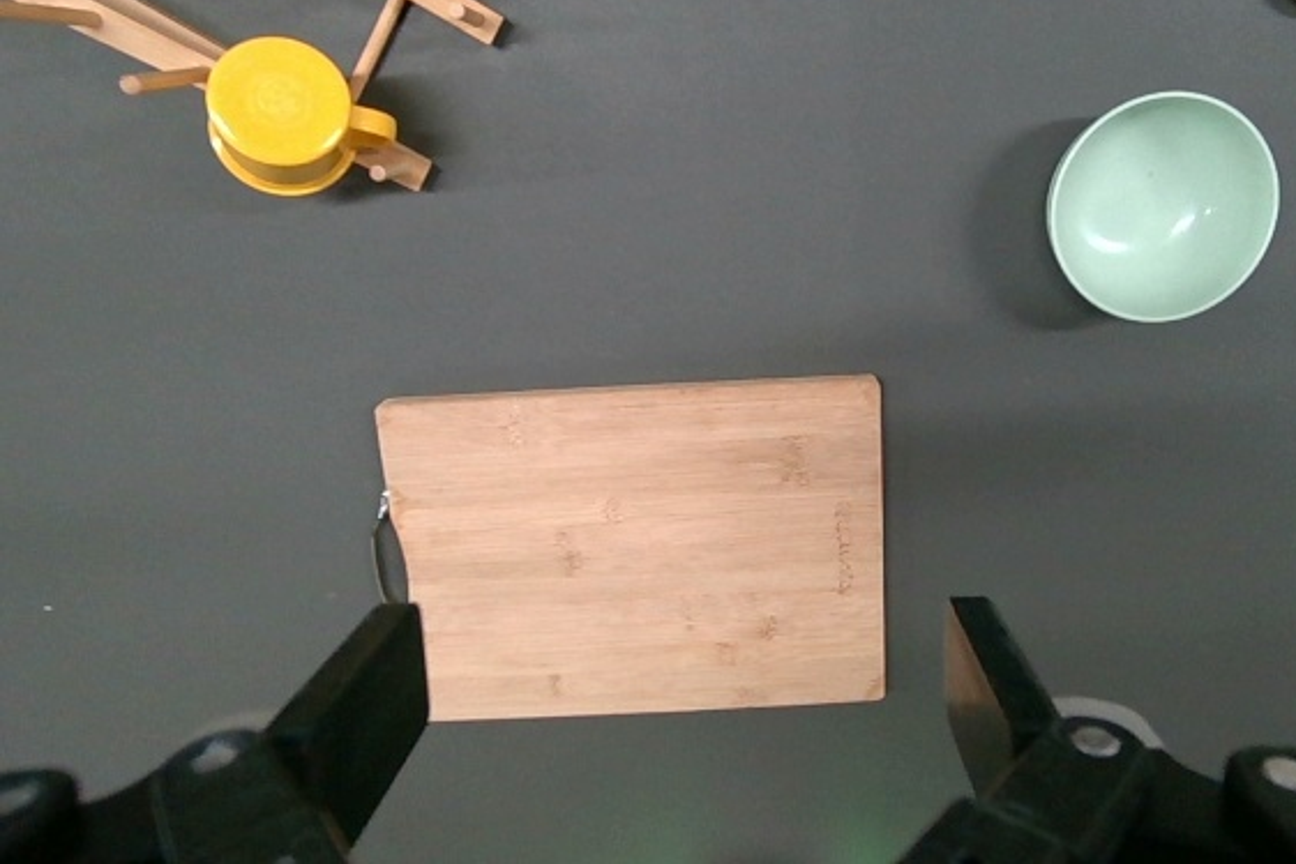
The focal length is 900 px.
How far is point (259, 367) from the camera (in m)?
0.590
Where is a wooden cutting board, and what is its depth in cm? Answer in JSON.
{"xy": [662, 547], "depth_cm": 60.6}
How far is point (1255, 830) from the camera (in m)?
0.091
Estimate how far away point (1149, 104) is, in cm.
51.9
